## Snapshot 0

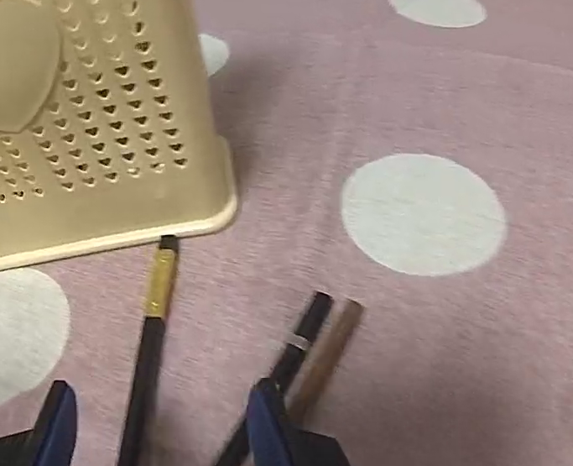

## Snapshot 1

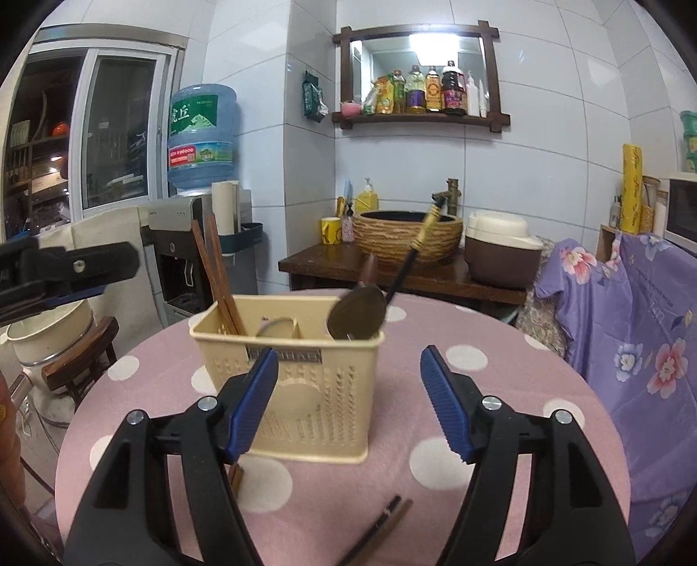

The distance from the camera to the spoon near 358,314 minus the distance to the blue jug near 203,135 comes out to -52.8 cm.
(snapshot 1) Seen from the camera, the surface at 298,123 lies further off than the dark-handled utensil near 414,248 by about 68.5 cm.
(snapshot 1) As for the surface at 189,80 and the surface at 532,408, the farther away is the surface at 189,80.
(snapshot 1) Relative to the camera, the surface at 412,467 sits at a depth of 21.3 cm.
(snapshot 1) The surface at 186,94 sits 60.8 cm from the camera.
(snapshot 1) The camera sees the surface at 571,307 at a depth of 52.0 cm.
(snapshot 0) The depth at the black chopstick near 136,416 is 15.4 cm.
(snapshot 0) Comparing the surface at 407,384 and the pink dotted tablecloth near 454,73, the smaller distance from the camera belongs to the surface at 407,384.
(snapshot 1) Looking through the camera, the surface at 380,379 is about 34.7 cm away.
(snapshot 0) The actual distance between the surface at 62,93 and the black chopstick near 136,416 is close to 10.8 cm.
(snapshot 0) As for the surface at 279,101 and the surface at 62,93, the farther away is the surface at 279,101.
